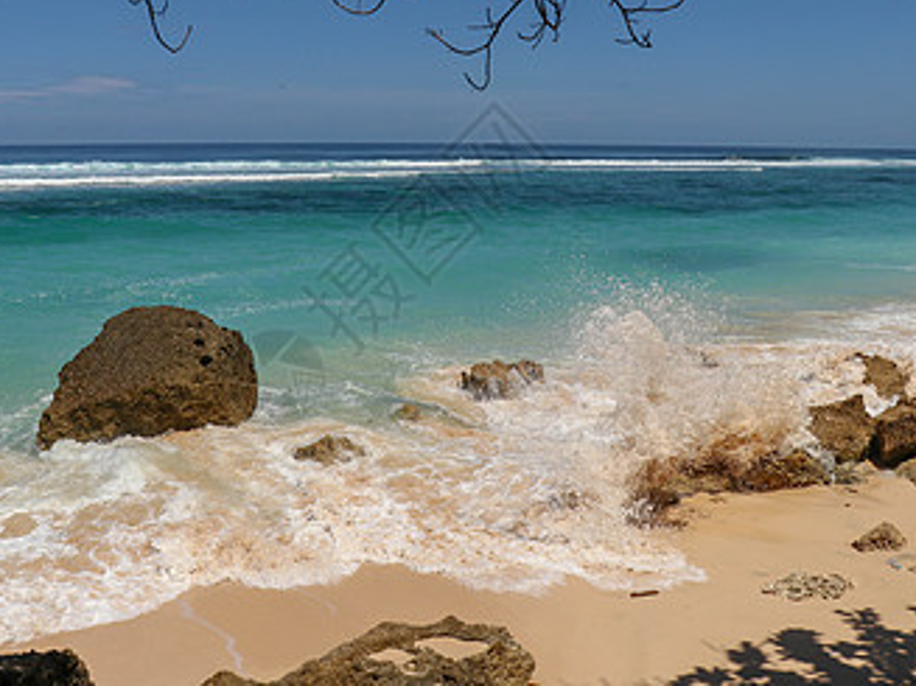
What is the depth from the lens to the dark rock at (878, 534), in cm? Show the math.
Opposite edges: (850, 543), (906, 540)
Actual size parallel to the image plane ≈ 30.8 cm
Size in pixels = √((906 − 850)² + (543 − 540)²) = 56 px
Focal length ≈ 890 px
Depth = focal length × actual size ÷ size in pixels = 890 × 30.8 ÷ 56 = 489.5 cm
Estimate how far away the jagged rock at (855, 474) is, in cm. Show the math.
Opposite edges: (831, 474), (879, 471)
Actual size parallel to the image plane ≈ 32.7 cm
Size in pixels = √((879 − 831)² + (474 − 471)²) = 48 px
Depth = focal length × actual size ÷ size in pixels = 890 × 32.7 ÷ 48 = 606.3 cm
